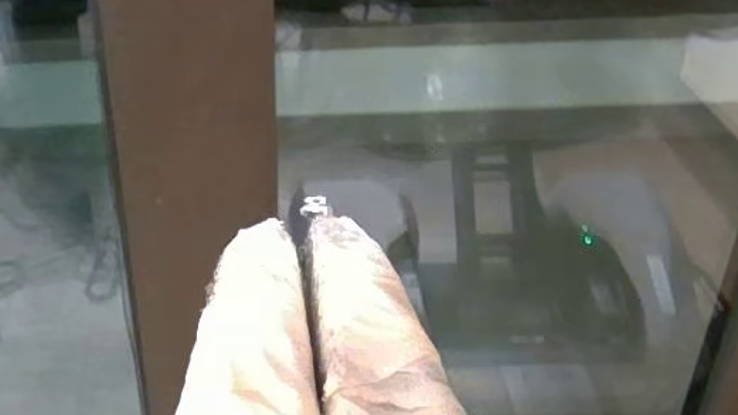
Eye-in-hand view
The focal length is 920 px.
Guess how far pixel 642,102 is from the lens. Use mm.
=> 557 mm
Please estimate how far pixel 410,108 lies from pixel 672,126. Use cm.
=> 15.3 cm
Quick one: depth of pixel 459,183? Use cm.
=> 56.8 cm
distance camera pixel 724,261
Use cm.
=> 62.9 cm
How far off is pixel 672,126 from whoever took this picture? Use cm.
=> 56.7 cm
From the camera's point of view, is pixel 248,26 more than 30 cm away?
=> yes
